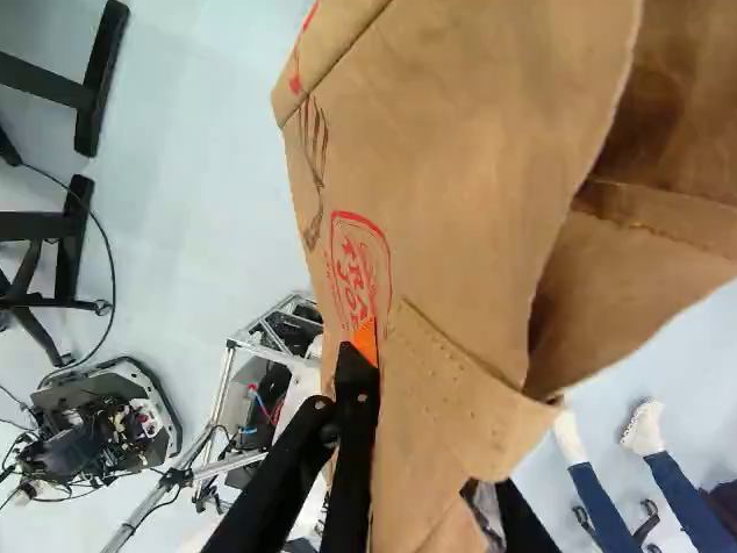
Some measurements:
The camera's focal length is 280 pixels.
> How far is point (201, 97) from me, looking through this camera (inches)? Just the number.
44.2
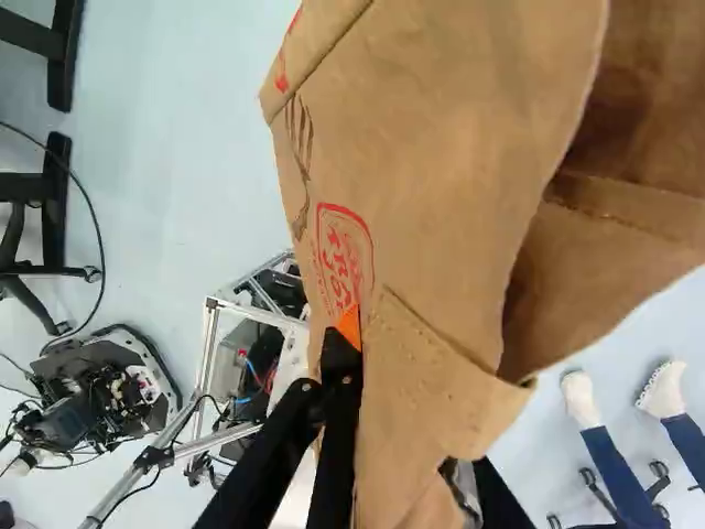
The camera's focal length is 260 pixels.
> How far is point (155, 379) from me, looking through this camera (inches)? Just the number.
47.1
